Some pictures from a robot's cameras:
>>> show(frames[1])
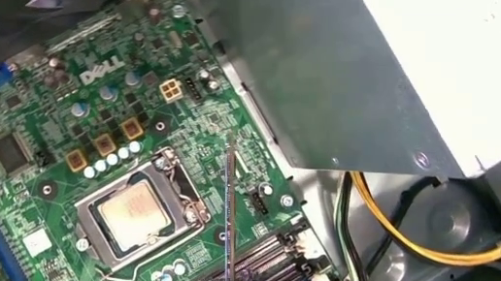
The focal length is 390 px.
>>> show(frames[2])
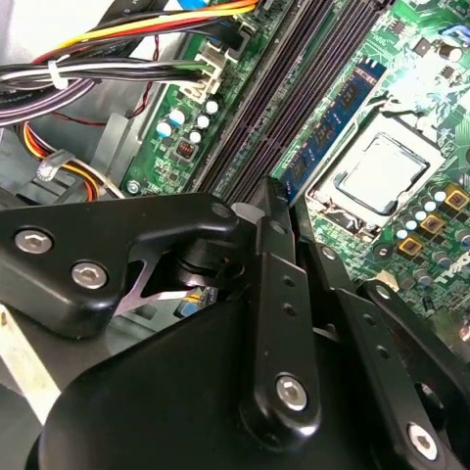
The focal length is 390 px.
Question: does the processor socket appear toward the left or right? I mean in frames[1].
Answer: left

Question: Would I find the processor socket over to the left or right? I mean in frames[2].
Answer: right

